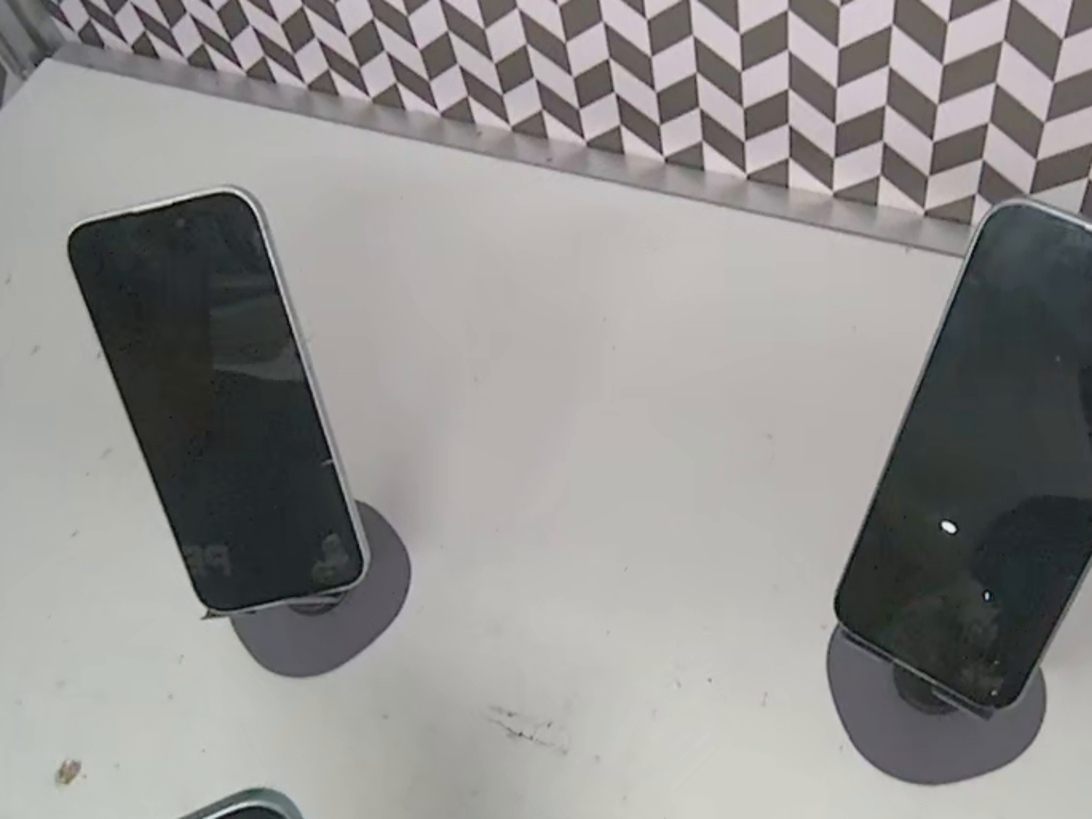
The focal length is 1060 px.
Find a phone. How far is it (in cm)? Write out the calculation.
Position in the image: (181, 283)
Opposite edges: (134, 432), (311, 375)
Size in pixels = sqrt((311 - 134)^2 + (432 - 375)^2) = 186 px
Real size: about 7.1 cm
Distance = focal length * real size / size in pixels = 1060 * 7.1 / 186 = 40.5 cm
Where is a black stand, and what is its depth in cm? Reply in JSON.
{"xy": [915, 735], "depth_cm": 41.9}
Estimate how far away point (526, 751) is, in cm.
44.0
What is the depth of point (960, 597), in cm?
35.3
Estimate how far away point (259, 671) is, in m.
0.476
